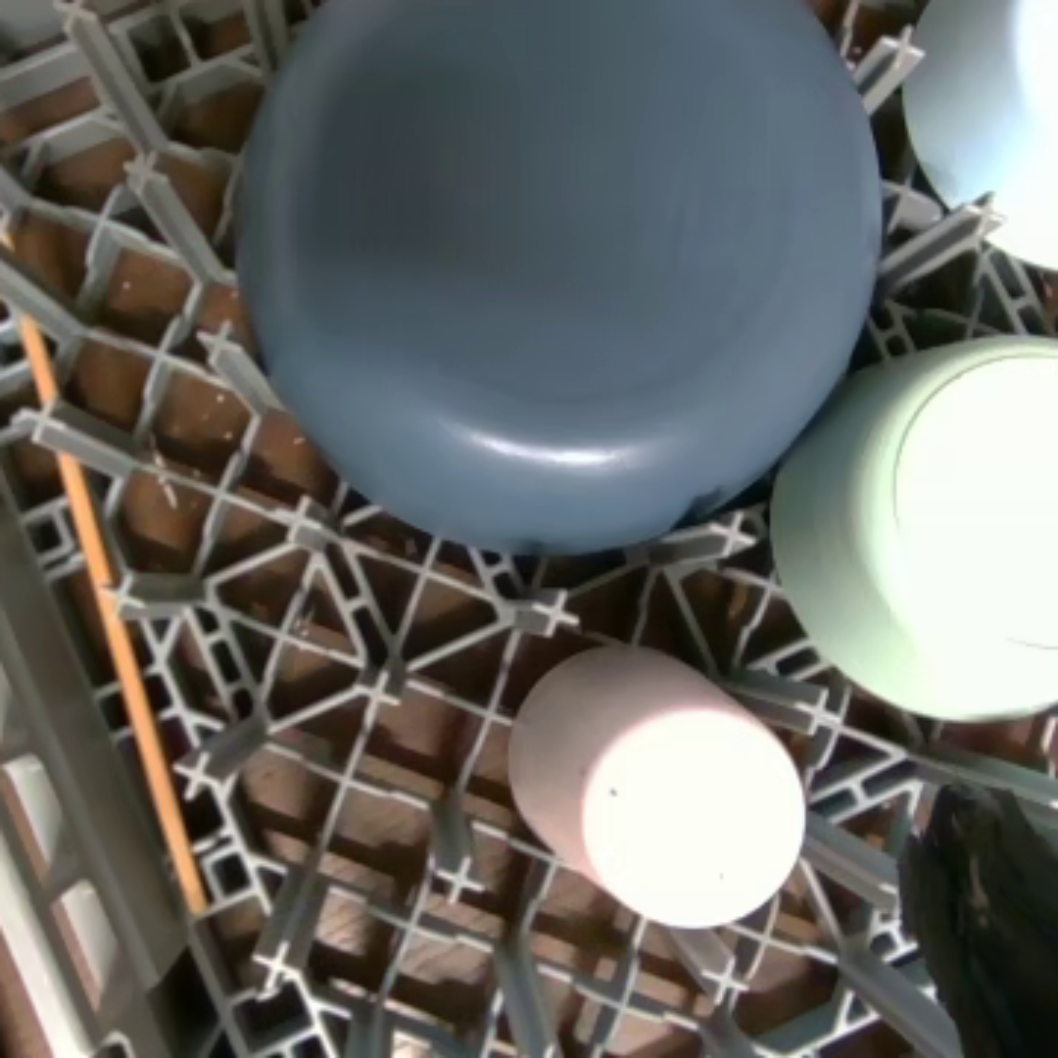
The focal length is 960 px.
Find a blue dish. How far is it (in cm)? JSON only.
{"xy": [559, 245], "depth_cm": 25.2}
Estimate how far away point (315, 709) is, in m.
0.332
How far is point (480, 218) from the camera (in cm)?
25.3
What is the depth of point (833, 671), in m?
0.334
